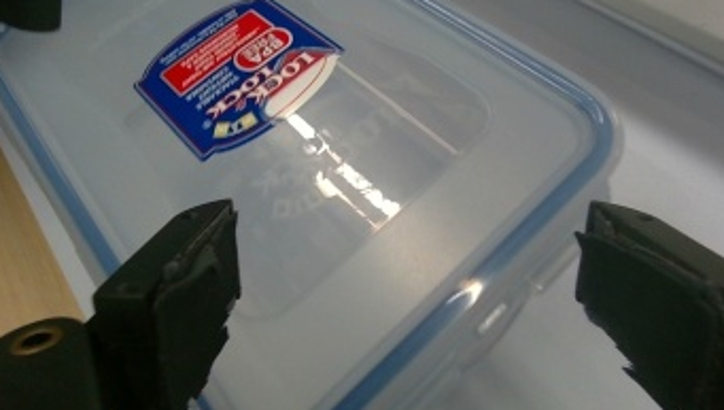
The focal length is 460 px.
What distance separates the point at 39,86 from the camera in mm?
150

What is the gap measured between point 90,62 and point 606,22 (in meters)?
0.217

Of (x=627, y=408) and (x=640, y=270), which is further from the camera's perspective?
(x=627, y=408)

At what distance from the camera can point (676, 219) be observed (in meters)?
0.166

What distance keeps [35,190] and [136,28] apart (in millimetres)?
119

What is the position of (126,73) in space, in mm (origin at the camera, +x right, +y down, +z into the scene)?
(-76, -42, 148)

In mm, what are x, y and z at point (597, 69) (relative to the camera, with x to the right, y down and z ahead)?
(105, -60, 202)

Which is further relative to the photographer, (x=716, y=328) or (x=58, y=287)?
(x=58, y=287)

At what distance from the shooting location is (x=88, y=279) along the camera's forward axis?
19.5cm

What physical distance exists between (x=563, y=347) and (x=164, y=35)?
16.9cm

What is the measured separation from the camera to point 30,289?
8.46 inches

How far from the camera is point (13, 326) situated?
20.9cm

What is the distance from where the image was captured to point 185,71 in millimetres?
144

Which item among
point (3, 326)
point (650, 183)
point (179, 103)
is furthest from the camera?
point (3, 326)

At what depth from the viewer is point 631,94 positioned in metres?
0.193

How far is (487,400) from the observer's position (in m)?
0.150

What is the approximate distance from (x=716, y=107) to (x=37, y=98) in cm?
25.0

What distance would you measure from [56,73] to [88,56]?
1.1 cm

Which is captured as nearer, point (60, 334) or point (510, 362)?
point (60, 334)

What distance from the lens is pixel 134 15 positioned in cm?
16.0

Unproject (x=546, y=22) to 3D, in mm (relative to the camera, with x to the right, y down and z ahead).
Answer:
(89, -88, 220)

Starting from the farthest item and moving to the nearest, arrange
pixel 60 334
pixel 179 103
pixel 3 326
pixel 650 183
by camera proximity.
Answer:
pixel 3 326 → pixel 650 183 → pixel 179 103 → pixel 60 334
